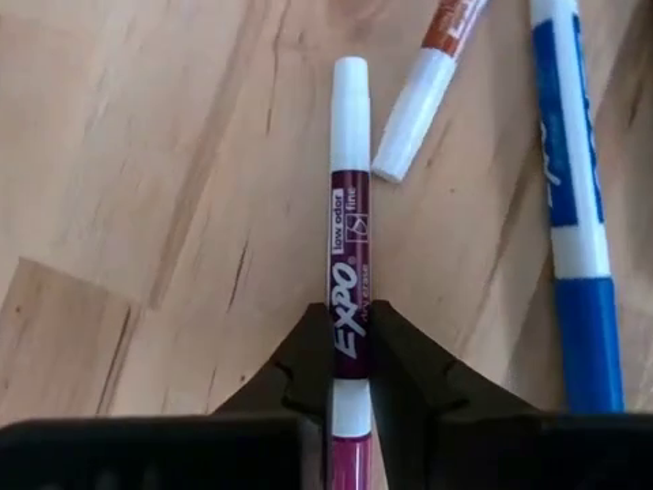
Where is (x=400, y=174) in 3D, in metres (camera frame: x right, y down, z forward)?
(0.016, -0.015, 0.094)

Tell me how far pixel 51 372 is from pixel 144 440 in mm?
88

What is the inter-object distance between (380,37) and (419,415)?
0.253 feet

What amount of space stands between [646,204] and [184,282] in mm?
102

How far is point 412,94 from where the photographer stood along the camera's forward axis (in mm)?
93

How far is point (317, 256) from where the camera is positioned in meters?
0.099

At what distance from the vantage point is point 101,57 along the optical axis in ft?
0.326

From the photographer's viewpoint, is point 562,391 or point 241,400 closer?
point 241,400

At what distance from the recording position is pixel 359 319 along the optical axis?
0.304 feet

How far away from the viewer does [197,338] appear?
0.331 feet

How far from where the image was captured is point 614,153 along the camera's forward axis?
0.095 m

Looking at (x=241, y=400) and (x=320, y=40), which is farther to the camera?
(x=320, y=40)

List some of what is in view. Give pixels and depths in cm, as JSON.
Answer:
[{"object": "purple marker", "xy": [350, 259], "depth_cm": 9.3}, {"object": "brown-capped marker", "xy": [426, 80], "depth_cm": 9.3}, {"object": "blue marker", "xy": [574, 204], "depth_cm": 8.9}]

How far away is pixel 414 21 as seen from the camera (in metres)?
0.096

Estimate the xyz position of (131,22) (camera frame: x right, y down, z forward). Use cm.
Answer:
(-4.5, -5.1, 9.9)

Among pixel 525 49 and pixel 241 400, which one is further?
pixel 525 49

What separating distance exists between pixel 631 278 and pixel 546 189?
0.026 metres

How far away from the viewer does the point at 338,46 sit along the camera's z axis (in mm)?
97
